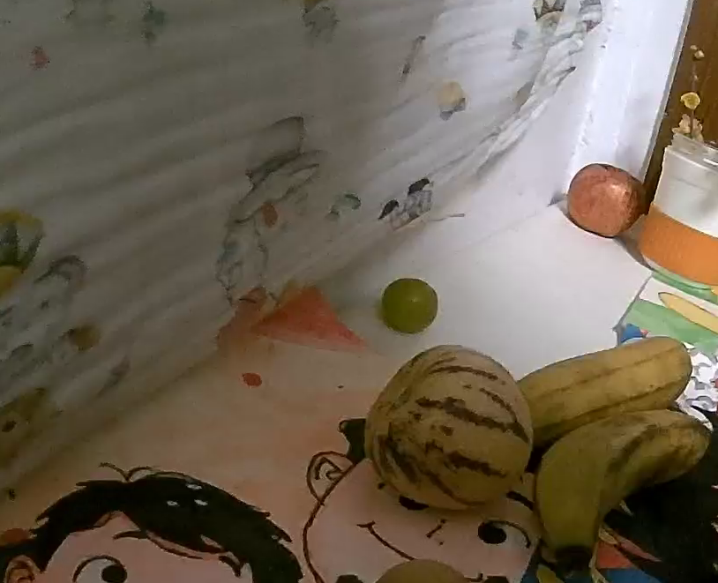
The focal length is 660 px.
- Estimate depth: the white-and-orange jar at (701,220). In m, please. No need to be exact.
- about 0.44 metres
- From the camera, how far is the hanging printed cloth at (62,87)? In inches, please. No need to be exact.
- about 5 inches
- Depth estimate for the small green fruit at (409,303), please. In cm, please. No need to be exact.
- about 31 centimetres
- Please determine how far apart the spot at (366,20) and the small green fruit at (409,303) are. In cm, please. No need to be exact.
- about 14 centimetres
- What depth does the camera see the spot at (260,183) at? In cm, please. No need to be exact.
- about 20 centimetres
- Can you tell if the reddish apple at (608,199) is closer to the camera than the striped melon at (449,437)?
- no
